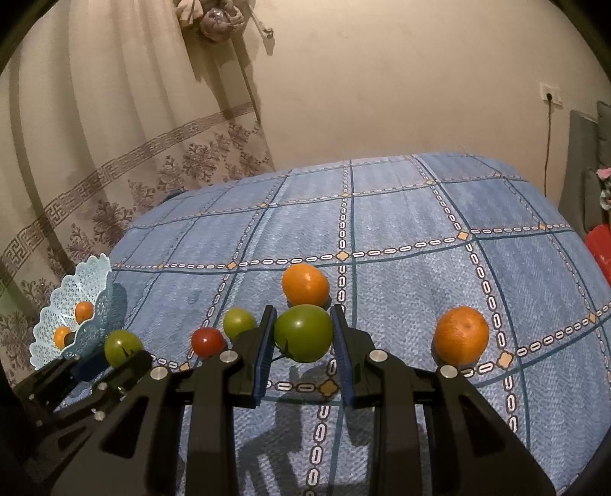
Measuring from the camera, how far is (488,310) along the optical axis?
135 mm

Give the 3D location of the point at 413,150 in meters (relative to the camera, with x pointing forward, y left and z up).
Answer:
(0.911, -0.500, 0.459)

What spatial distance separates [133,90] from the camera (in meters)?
0.414

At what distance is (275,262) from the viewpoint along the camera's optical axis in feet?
0.824

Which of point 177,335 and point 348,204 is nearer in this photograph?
point 177,335

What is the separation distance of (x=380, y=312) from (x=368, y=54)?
1.031 metres

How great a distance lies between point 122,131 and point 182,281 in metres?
0.513

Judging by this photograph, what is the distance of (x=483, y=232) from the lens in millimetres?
190

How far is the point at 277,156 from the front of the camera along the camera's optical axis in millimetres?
1097

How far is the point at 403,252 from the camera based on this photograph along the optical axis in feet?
0.697

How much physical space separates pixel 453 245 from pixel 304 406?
191mm

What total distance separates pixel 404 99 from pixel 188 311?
105.9 centimetres

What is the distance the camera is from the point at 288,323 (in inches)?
4.10

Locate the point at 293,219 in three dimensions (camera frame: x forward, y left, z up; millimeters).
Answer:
(307, 13, 42)

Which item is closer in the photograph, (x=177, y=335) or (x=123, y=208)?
(x=177, y=335)

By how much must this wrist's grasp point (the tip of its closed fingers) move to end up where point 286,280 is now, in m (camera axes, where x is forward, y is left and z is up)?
(0.060, 0.015, 0.013)

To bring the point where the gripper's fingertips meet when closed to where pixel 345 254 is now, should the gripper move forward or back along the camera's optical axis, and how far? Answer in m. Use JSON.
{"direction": "forward", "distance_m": 0.104}

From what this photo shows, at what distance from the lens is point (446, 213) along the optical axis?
231 millimetres

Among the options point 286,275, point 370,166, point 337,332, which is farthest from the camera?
point 370,166

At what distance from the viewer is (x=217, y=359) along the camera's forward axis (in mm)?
75

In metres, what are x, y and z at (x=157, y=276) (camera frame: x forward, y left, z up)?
(0.281, 0.204, -0.034)

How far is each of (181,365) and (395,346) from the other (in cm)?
18.1

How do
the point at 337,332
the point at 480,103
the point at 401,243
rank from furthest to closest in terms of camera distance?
the point at 480,103 → the point at 401,243 → the point at 337,332

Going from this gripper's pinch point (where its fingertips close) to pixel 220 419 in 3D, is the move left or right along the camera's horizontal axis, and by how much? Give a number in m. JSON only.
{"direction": "left", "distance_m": 0.024}

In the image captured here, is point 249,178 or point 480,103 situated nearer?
point 249,178

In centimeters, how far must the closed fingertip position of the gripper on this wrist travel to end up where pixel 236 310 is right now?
7.8

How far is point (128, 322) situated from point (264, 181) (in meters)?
0.358
